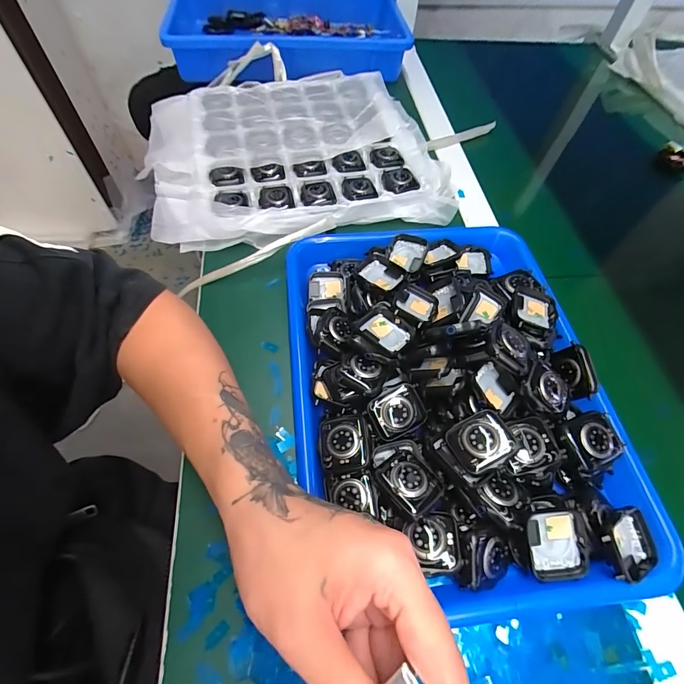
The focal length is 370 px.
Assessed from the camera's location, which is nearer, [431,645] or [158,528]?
[431,645]

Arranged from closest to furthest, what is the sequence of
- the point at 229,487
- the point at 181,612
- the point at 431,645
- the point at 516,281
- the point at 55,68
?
the point at 431,645 < the point at 229,487 < the point at 181,612 < the point at 516,281 < the point at 55,68

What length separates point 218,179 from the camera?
433mm

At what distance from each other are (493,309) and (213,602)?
0.317m

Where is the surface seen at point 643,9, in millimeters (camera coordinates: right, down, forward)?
(534, -588, 662)

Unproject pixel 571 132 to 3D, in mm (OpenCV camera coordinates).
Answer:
(516, -473, 842)

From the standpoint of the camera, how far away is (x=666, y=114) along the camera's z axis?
1.989 ft

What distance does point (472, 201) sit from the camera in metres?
0.623

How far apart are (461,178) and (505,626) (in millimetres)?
560

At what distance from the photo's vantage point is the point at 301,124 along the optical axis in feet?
1.626

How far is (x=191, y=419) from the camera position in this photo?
230 mm

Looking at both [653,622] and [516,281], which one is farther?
[516,281]

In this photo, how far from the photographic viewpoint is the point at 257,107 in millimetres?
523

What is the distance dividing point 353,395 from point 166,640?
198 mm

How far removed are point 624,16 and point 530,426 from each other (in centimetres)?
84.3

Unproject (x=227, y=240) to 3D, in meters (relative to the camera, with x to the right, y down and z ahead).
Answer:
(-0.121, -0.108, 0.396)

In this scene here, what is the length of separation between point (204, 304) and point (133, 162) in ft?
4.804

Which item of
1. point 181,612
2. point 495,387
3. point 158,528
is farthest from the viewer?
point 158,528

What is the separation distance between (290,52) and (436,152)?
28.2cm

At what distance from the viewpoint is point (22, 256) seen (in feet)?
0.811

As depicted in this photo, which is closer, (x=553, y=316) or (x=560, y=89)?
(x=553, y=316)

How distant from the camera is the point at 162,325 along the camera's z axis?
0.928 ft

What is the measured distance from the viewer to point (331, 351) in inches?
12.48
